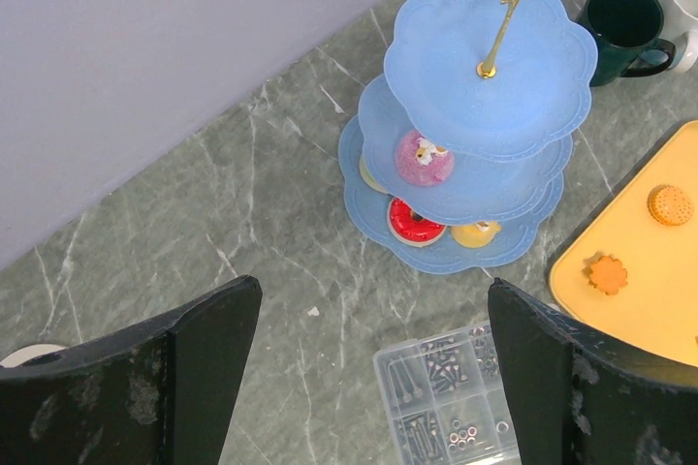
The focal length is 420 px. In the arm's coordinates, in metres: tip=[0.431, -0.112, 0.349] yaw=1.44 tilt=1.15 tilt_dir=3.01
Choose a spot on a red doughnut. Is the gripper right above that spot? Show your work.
Red doughnut: pixel (414, 230)
Spot straight below the gripper: (384, 328)
Error right in the image ≈ 0.032 m
Error up in the image ≈ 0.106 m
Image right, in the arm's axes = (cos(yaw), sin(yaw)) = (cos(1.44), sin(1.44)) = (0.130, 0.991)
Image up, in the arm's axes = (-sin(yaw), cos(yaw)) = (-0.991, 0.130)
Move = error right · image right + error up · image up = 0.032 · (0.130, 0.991) + 0.106 · (-0.991, 0.130) = (-0.101, 0.045) m
Goal = tip + move = (0.431, -0.112) + (-0.101, 0.045) = (0.330, -0.067) m
Distance to move = √((-0.101)² + 0.045²) = 0.111 m
Lined up (within 0.02 m)? 0.111 ≥ 0.02, so no
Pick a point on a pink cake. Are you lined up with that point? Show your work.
Pink cake: pixel (425, 162)
Spot straight below the gripper: (384, 328)
Error right in the image ≈ 0.035 m
Error up in the image ≈ 0.137 m
Image right, in the arm's axes = (cos(yaw), sin(yaw)) = (cos(1.44), sin(1.44)) = (0.130, 0.991)
Image up, in the arm's axes = (-sin(yaw), cos(yaw)) = (-0.991, 0.130)
Move = error right · image right + error up · image up = 0.035 · (0.130, 0.991) + 0.137 · (-0.991, 0.130) = (-0.131, 0.052) m
Goal = tip + move = (0.431, -0.112) + (-0.131, 0.052) = (0.300, -0.060) m
Distance to move = √((-0.131)² + 0.052²) = 0.141 m
Lined up (within 0.02 m)? 0.141 ≥ 0.02, so no
